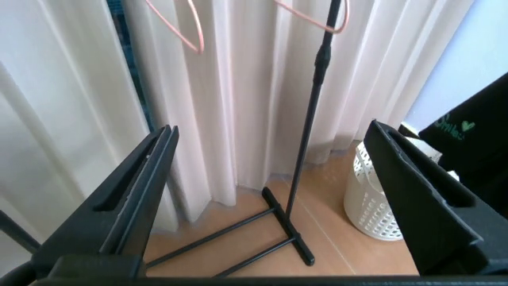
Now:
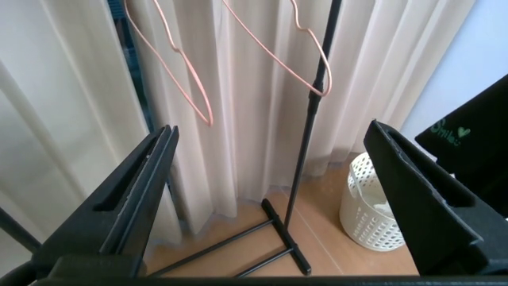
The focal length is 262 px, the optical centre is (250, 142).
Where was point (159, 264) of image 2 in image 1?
[154, 254]
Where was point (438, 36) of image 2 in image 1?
[449, 13]
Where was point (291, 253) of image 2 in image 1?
[293, 243]
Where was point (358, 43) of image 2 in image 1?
[366, 15]
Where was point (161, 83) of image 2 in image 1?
[152, 48]
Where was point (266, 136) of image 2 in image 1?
[267, 116]
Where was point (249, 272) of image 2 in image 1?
[250, 262]
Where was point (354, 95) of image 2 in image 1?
[360, 76]
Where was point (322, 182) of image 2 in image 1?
[325, 170]
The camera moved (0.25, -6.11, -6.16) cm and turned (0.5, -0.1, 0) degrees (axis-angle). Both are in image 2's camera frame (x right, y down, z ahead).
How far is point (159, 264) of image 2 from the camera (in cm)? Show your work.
Match in image 1: (154, 254)
Lens distortion: small
With the camera's turn undone = (154, 254) rotated by (-0.5, 0.1, 0) degrees = (154, 257)
Disparity in y = 257 - 264 = -7 px, too small to triangulate
Estimated depth ~ 112.5 cm
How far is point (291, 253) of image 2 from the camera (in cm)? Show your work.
Match in image 1: (293, 243)
Lens distortion: small
With the camera's turn undone = (293, 243) rotated by (-0.5, 0.1, 0) degrees = (294, 246)
Disparity in y = 246 - 253 = -7 px, too small to triangulate
Estimated depth ~ 117.2 cm
